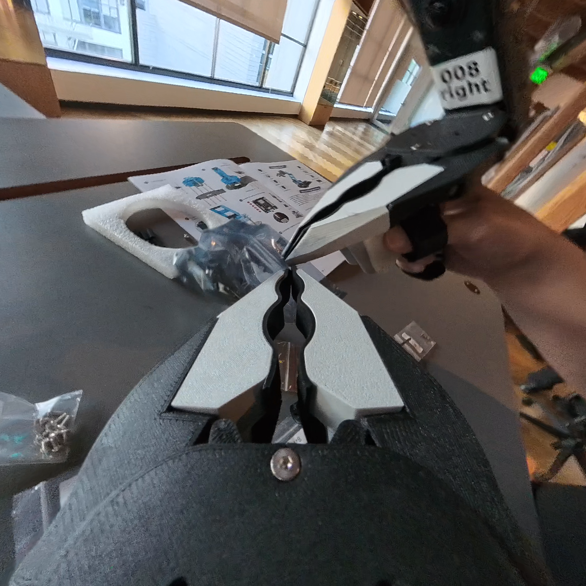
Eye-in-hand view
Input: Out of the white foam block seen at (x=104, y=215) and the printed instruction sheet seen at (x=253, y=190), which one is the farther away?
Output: The printed instruction sheet.
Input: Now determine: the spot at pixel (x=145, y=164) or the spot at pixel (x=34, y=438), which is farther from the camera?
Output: The spot at pixel (x=145, y=164).
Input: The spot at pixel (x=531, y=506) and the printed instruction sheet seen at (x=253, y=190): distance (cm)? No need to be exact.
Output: Around 50 centimetres.
